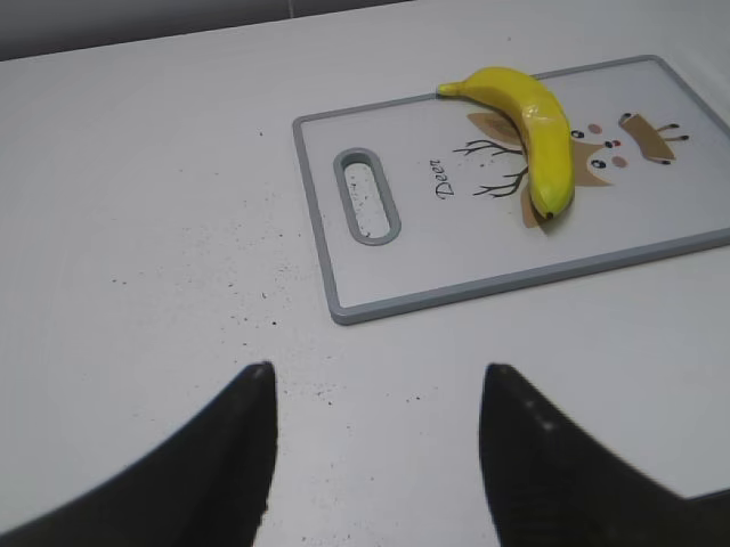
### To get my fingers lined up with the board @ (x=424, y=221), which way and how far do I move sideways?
right 39mm

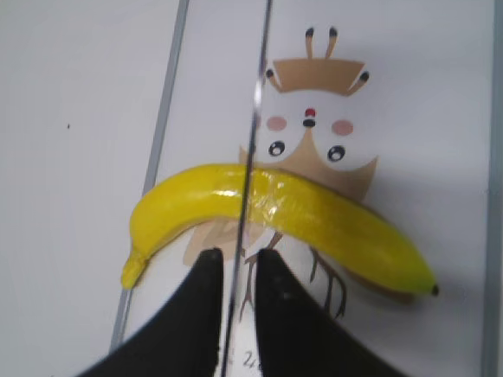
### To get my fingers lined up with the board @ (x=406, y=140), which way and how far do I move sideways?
right 99mm

